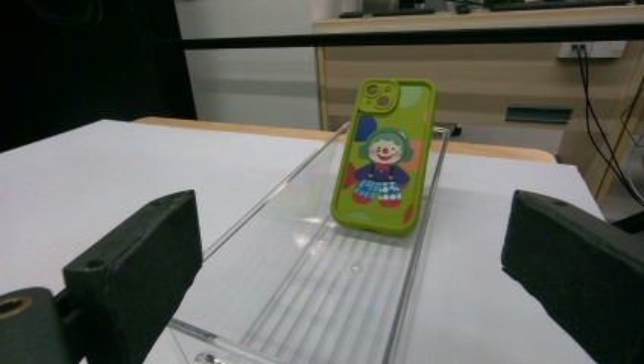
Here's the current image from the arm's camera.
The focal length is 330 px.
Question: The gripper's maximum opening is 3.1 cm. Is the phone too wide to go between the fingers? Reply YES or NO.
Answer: YES

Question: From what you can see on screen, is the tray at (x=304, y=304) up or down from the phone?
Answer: down

